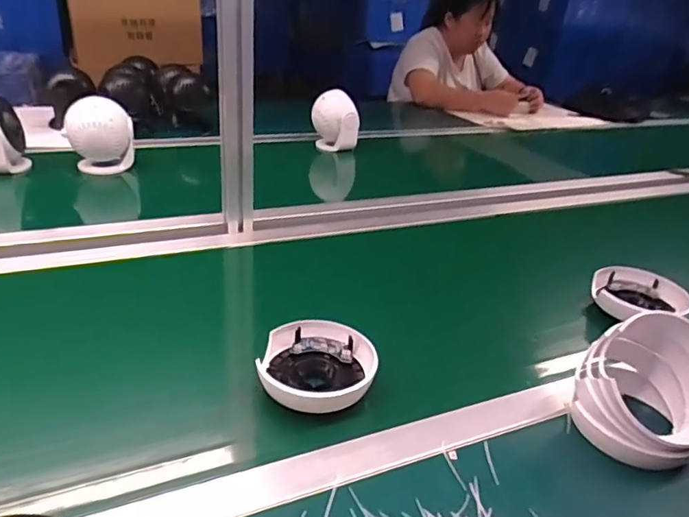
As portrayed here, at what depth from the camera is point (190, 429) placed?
3.294 ft

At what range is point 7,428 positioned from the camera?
0.932 metres

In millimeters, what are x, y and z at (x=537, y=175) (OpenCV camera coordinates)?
(525, -228, 1457)

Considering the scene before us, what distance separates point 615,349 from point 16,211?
3.406 ft

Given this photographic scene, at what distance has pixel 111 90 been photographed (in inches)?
47.75

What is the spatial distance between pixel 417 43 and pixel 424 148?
0.392 m

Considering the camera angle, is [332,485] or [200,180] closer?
[332,485]

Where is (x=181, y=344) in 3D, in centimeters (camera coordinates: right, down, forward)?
(-31.3, 16.5, 102.0)

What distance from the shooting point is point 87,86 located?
49.36 inches

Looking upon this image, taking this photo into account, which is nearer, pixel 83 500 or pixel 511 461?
pixel 83 500

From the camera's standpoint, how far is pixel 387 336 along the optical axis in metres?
0.927

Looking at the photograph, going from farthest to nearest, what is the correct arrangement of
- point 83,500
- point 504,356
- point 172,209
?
point 172,209
point 504,356
point 83,500

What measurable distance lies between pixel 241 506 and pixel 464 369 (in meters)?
0.514

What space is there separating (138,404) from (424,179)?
151.7 cm

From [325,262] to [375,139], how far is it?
120.7cm

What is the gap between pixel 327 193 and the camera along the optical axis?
1331 mm

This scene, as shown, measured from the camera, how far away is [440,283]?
0.908m

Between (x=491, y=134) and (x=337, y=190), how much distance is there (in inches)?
21.20

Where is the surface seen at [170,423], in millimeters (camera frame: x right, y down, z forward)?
(-331, 313, 1008)

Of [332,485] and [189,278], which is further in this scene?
[189,278]

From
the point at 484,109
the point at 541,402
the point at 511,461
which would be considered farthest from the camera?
the point at 484,109

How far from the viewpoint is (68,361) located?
3.273ft

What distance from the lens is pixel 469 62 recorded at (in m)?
2.033
